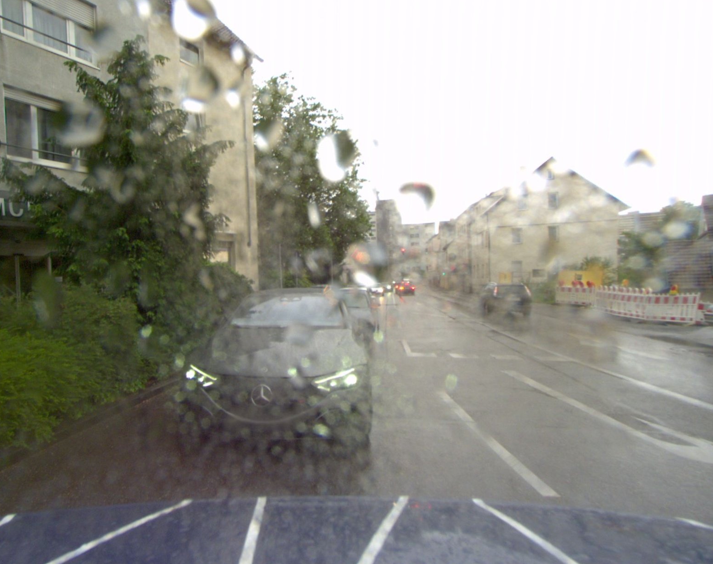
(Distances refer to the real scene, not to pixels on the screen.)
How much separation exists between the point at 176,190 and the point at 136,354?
2.73 m

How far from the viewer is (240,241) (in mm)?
17090

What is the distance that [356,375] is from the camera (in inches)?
156

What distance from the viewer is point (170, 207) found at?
6.88 meters

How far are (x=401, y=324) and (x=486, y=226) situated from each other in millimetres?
28225

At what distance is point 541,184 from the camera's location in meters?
40.6

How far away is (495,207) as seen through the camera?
40.5 m

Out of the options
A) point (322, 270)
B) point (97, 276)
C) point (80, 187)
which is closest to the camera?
point (97, 276)

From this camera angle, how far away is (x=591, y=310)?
23488 millimetres

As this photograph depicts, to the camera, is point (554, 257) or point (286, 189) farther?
point (554, 257)

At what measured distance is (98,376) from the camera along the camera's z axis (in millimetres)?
4626

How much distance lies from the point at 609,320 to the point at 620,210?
24.8 m

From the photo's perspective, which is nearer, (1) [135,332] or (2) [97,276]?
(2) [97,276]

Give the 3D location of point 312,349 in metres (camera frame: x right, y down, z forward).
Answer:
(-0.51, 0.71, 4.39)

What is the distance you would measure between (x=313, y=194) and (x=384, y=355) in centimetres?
2120

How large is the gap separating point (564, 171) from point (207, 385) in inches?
1666

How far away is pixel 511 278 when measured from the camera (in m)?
36.1

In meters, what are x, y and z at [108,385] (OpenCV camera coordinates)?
(-3.15, 1.32, 4.74)

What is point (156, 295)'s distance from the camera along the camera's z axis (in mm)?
6183

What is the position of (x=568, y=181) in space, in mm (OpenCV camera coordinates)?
(16925, -8486, 40494)

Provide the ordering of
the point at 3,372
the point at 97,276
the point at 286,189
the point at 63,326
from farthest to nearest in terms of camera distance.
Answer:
1. the point at 286,189
2. the point at 97,276
3. the point at 63,326
4. the point at 3,372

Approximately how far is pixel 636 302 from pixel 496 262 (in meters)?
22.0

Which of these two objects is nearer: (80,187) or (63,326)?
(63,326)
